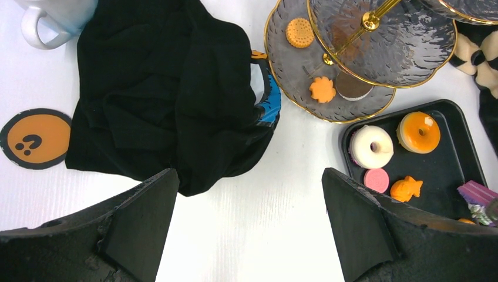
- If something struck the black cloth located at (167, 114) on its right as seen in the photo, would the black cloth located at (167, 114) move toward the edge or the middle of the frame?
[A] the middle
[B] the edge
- [B] the edge
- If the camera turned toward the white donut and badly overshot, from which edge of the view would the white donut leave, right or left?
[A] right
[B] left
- [B] left
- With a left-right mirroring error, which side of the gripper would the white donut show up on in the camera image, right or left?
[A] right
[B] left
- [B] left
